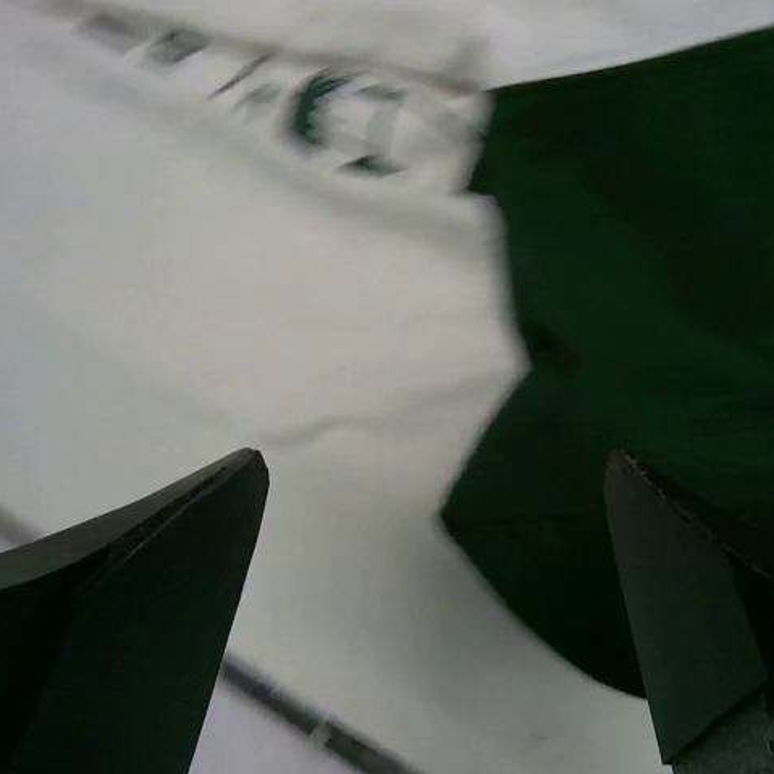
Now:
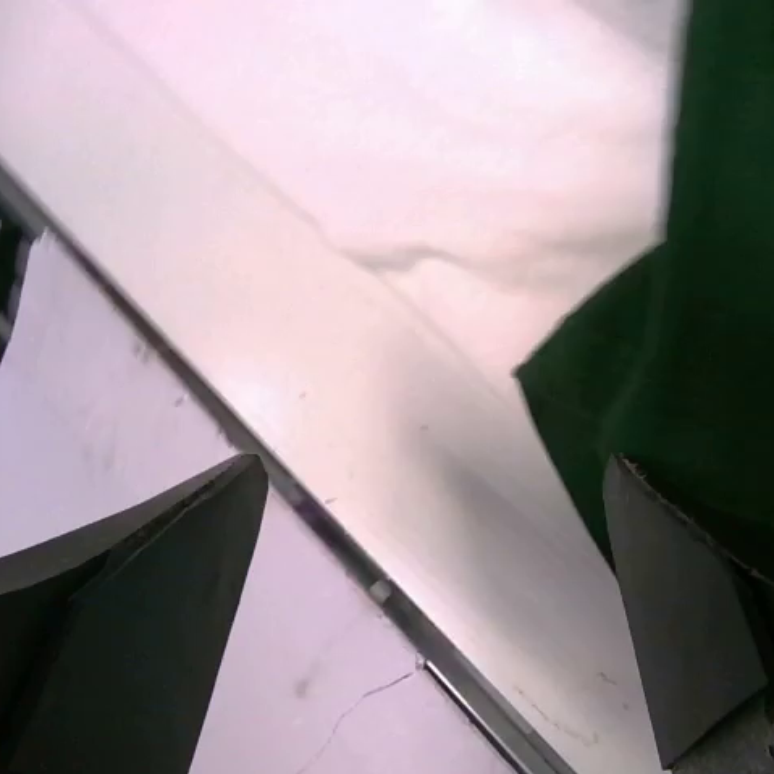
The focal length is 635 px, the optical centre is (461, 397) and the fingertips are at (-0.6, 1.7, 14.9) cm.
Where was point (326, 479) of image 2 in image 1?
[253, 640]
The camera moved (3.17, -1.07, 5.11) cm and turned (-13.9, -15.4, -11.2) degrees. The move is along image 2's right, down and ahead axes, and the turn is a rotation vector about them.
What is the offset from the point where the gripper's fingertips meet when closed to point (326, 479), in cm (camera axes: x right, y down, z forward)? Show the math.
Match in image 1: (253, 640)
Lens distortion: small
With the camera's turn undone = (253, 640) rotated by (13.9, 15.4, 11.2) degrees = (412, 444)
Shift in x = 412 - 326 = 86 px
Pixels from centre = 412 - 461 = -49 px
Depth = (focal length · move right - pixels from centre · move ahead) / shift = (635 · 3.17 - (-49) · 5.11) / 86 = (2012.95 - (-250.39)) / 86 = 2263.34 / 86 = 26.3 cm
Right of the camera = (x - centre x) · depth / focal length = (326 - 461) · 26.3 / 635 = -5.6 cm
Down from the camera = (y - centre y) · depth / focal length = (479 - 397) · 26.3 / 635 = 3.4 cm
From the fingertips = (right, down, depth) - fingertips = (-5.6, 3.4, 26.3) - (-0.6, 1.7, 14.9) = (-5.0, 1.7, 11.4) cm
Would closing now pinch that exact spot? no
